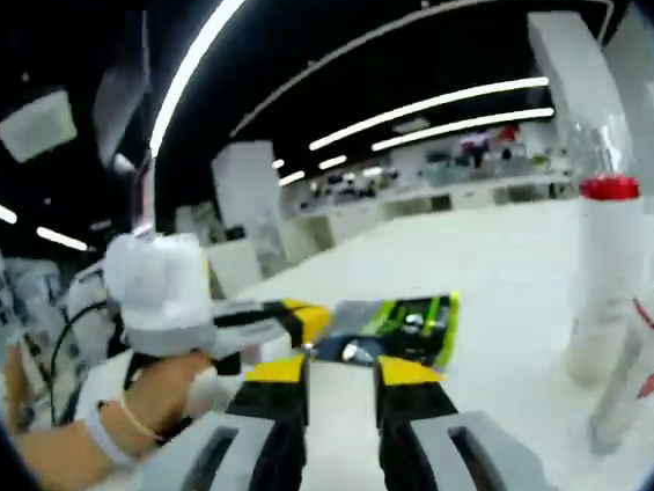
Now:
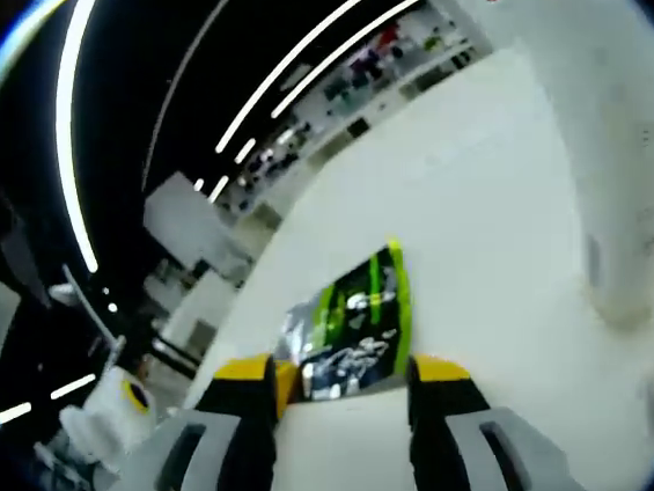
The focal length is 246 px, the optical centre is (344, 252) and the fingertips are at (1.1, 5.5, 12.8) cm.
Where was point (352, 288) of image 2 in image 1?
[413, 309]
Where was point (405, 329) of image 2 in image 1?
[446, 349]
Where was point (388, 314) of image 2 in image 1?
[436, 335]
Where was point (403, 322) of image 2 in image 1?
[446, 344]
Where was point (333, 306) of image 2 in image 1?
[394, 315]
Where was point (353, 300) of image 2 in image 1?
[412, 317]
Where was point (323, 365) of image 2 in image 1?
[368, 346]
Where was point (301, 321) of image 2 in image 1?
[357, 311]
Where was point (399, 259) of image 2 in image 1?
[455, 306]
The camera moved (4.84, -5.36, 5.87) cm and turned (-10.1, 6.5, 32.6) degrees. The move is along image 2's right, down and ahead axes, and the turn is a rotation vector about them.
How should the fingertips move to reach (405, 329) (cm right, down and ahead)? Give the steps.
Match in image 1: (446, 349)
Lens distortion: significant, but it mostly cancels in the depth
Without the rotation = (446, 349) rotated by (10.1, -6.5, -32.6) degrees = (435, 244)
Shift in y = 244 − 329 = -85 px
Pixels from centre = 244 − 252 = -8 px
Depth = (focal length × move down − pixels from centre × move ahead) ÷ shift = (246 × (-5.36) − (-8) × 5.87) ÷ (-85) = (-1318.56 − (-46.96)) ÷ (-85) = -1271.6 ÷ (-85) = 15.0 cm
Right of the camera ≈ 3.9 cm
Down from the camera ≈ 5.0 cm
From the fingertips = (right, down, depth) − fingertips = (3.9, 5.0, 15.0) − (1.1, 5.5, 12.8) = (2.8, -0.5, 2.2) cm
Between the fingers? no
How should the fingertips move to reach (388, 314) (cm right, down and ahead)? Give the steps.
Match in image 1: (436, 335)
Lens distortion: small
Without the rotation = (436, 335) rotated by (10.1, -6.5, -32.6) degrees = (421, 238)
Shift in y = 238 − 314 = -76 px
Pixels from centre = 238 − 252 = -14 px
Depth = (focal length × move down − pixels from centre × move ahead) ÷ shift = (246 × (-5.36) − (-14) × 5.87) ÷ (-76) = (-1318.56 − (-82.18)) ÷ (-76) = -1236.38 ÷ (-76) = 16.3 cm
Right of the camera ≈ 3.0 cm
Down from the camera ≈ 4.3 cm
From the fingertips = (right, down, depth) − fingertips = (3.0, 4.3, 16.3) − (1.1, 5.5, 12.8) = (1.9, -1.2, 3.5) cm
Between the fingers? no
